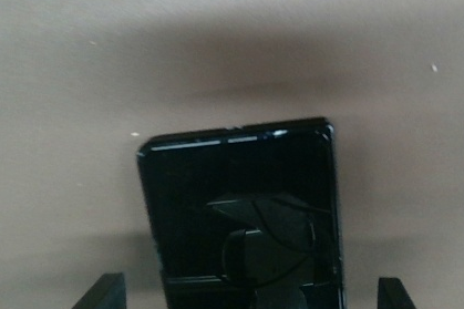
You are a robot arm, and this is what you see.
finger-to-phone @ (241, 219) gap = 2.8 centimeters
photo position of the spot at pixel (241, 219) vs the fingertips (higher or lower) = higher
